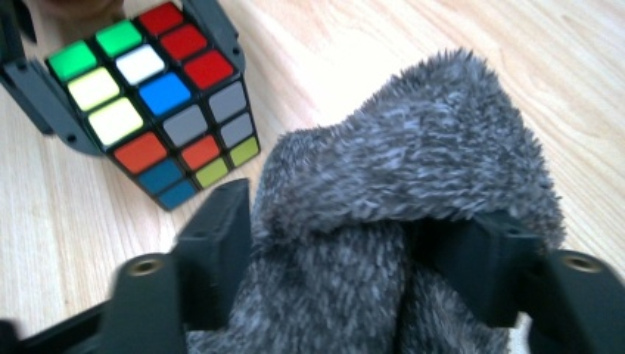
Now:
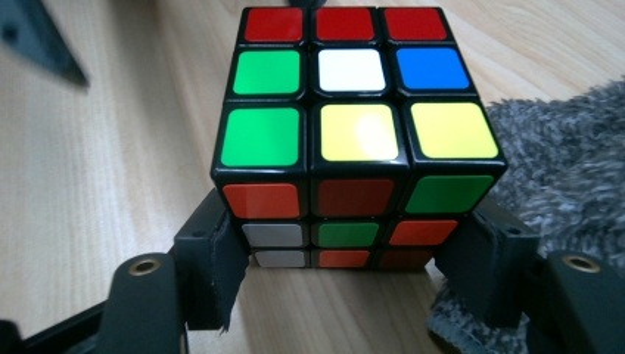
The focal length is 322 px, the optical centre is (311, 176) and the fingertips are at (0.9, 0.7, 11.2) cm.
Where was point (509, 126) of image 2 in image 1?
[288, 156]
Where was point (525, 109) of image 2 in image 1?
[301, 140]
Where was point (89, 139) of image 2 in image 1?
out of view
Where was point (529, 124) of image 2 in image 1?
[303, 153]
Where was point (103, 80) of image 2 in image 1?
out of view
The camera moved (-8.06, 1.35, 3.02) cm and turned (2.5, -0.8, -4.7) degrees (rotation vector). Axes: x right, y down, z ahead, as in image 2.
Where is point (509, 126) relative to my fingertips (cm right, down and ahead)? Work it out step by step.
In image 1: (288, 156)
Lens distortion: small
Without the rotation = (288, 156) rotated by (-2.5, 0.8, 4.7) degrees = (294, 168)
Shift in x = 294 − 509 = -215 px
Pixels from centre = 294 − 311 = -17 px
Depth = (focal length × move right − pixels from centre × move ahead) ÷ shift = (322 × (-8.06) − (-17) × 3.02) ÷ (-215) = (-2595.32 − (-51.34)) ÷ (-215) = -2543.98 ÷ (-215) = 11.8 cm
Right of the camera = (x − centre x) × depth ÷ focal length = (509 − 311) × 11.8 ÷ 322 = 7.3 cm
Down from the camera = (y − centre y) × depth ÷ focal length = (126 − 176) × 11.8 ÷ 322 = -1.8 cm
Offset = (right, down, depth) − fingertips = (7.3, -1.8, 11.8) − (0.9, 0.7, 11.2) = (6.4, -2.5, 0.6) cm
Would the fingertips close on that exact spot? no
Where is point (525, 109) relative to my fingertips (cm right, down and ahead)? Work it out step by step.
In image 1: (301, 140)
Lens distortion: small
Without the rotation = (301, 140) rotated by (-2.5, 0.8, 4.7) degrees = (308, 154)
Shift in x = 308 − 525 = -217 px
Pixels from centre = 308 − 311 = -3 px
Depth = (focal length × move right − pixels from centre × move ahead) ÷ shift = (322 × (-8.06) − (-3) × 3.02) ÷ (-217) = (-2595.32 − (-9.06)) ÷ (-217) = -2586.26 ÷ (-217) = 11.9 cm
Right of the camera = (x − centre x) × depth ÷ focal length = (525 − 311) × 11.9 ÷ 322 = 7.9 cm
Down from the camera = (y − centre y) × depth ÷ focal length = (109 − 176) × 11.9 ÷ 322 = -2.5 cm
Offset = (right, down, depth) − fingertips = (7.9, -2.5, 11.9) − (0.9, 0.7, 11.2) = (7.0, -3.2, 0.7) cm
Would the fingertips close on that exact spot? no
